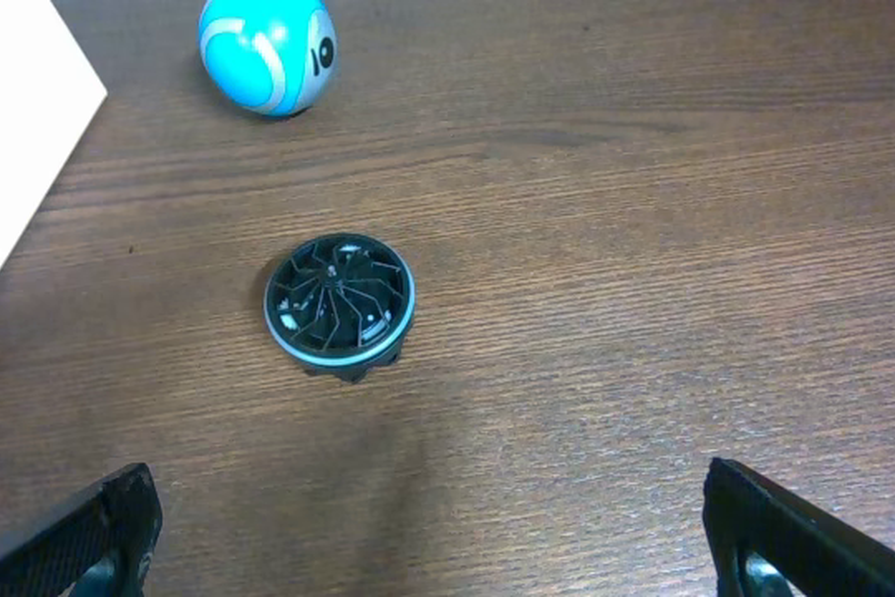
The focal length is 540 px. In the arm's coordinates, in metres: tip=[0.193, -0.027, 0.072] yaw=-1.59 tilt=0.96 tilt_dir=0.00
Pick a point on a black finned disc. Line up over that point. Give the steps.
Black finned disc: pixel (338, 305)
Spot straight below the gripper: (421, 545)
Offset right in the picture: about -0.028 m
Offset up in the picture: about 0.072 m
Picture right, in the arm's axes = (cos(yaw), sin(yaw)) = (cos(-1.59), sin(-1.59)) = (-0.019, -1.000)
Picture up, in the arm's axes = (-sin(yaw), cos(yaw)) = (1.000, -0.019)
Move = offset right * picture right + offset up * picture up = -0.028 * (-0.019, -1.000) + 0.072 * (1.000, -0.019) = (0.073, 0.027) m
Target = tip + move = (0.193, -0.027) + (0.073, 0.027) = (0.266, 0.000) m
Distance to move = sqrt(0.073^2 + 0.027^2) = 0.078 m
Lined up already (within 0.02 m)? 0.078 >= 0.02, so no
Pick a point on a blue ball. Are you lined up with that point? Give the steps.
Blue ball: pixel (267, 38)
Spot straight below the gripper: (421, 545)
Offset right in the picture: about -0.064 m
Offset up in the picture: about 0.183 m
Picture right, in the arm's axes = (cos(yaw), sin(yaw)) = (cos(-1.59), sin(-1.59)) = (-0.019, -1.000)
Picture up, in the arm's axes = (-sin(yaw), cos(yaw)) = (1.000, -0.019)
Move = offset right * picture right + offset up * picture up = -0.064 * (-0.019, -1.000) + 0.183 * (1.000, -0.019) = (0.184, 0.061) m
Target = tip + move = (0.193, -0.027) + (0.184, 0.061) = (0.377, 0.034) m
Distance to move = sqrt(0.184^2 + 0.061^2) = 0.194 m
Lined up (within 0.02 m)? 0.194 >= 0.02, so no
